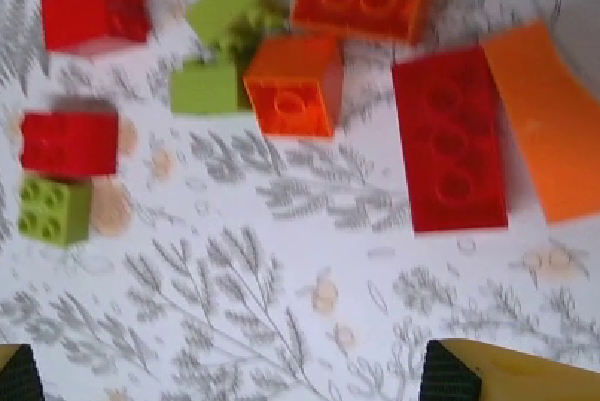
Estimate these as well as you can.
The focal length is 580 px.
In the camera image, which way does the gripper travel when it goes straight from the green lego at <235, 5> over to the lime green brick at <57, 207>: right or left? Left
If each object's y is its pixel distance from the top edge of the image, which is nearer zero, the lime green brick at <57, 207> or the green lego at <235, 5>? The green lego
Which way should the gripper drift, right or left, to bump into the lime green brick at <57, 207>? Left
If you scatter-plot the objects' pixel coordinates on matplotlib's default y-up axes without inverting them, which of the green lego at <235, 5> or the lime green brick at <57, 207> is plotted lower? The green lego
